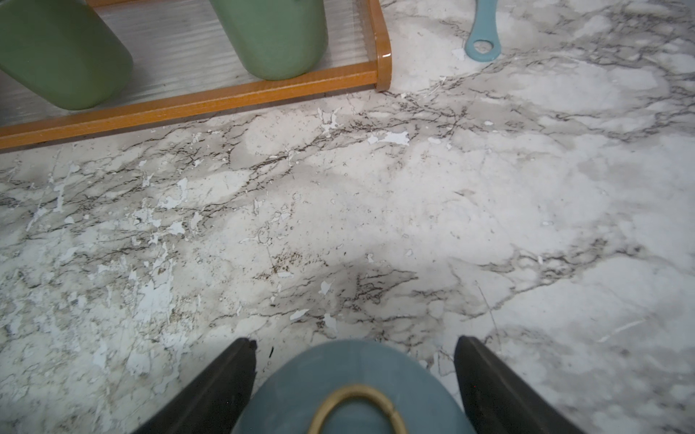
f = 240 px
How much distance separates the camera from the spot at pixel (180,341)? ~152 mm
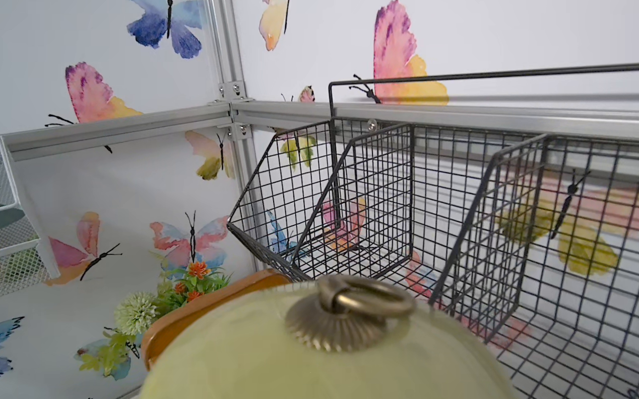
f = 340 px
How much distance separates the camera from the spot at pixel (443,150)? ~308 mm
